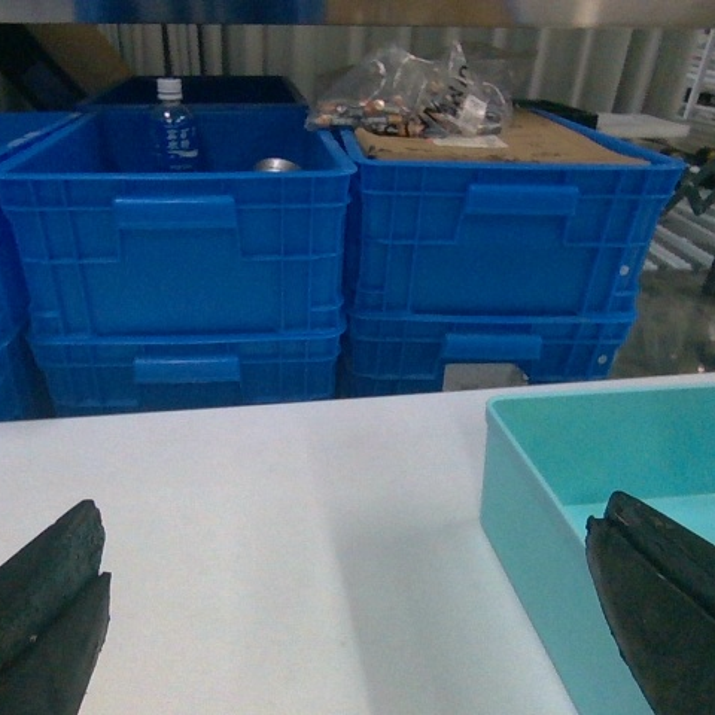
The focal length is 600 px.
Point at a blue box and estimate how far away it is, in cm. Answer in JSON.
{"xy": [225, 246], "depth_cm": 54.5}
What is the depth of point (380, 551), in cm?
42.0
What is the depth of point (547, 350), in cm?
66.4
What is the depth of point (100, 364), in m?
0.597
